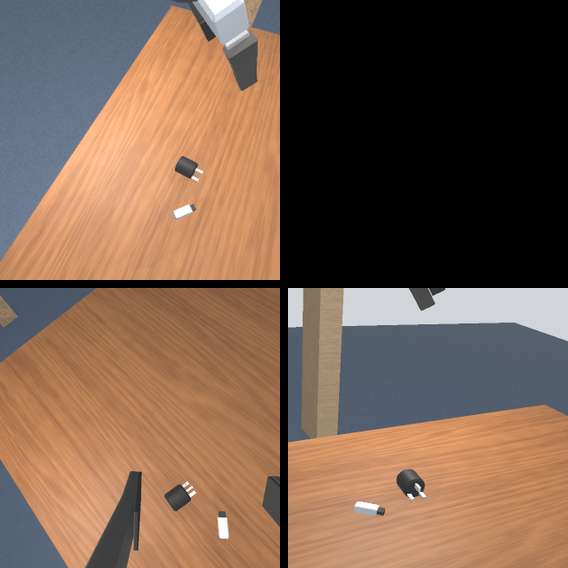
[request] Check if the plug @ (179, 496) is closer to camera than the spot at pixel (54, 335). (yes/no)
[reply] yes
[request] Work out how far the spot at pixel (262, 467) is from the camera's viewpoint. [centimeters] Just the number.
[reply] 45.2
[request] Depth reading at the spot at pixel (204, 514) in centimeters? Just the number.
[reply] 44.0
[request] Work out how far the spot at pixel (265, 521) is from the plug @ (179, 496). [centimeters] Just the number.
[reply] 17.1
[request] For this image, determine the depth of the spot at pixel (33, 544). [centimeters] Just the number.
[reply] 126.3
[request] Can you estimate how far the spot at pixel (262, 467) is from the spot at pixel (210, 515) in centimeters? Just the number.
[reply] 14.5
